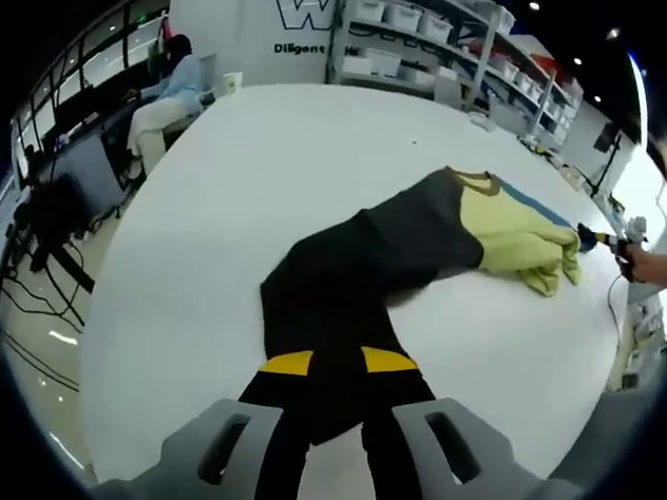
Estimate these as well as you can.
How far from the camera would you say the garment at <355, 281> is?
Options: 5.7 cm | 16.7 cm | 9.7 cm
16.7 cm
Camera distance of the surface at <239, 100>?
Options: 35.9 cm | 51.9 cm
51.9 cm
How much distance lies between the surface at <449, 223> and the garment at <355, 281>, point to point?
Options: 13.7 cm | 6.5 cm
13.7 cm
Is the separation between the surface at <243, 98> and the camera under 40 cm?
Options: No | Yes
No
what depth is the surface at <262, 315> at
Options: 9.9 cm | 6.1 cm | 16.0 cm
16.0 cm
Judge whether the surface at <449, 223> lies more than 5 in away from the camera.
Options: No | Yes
Yes
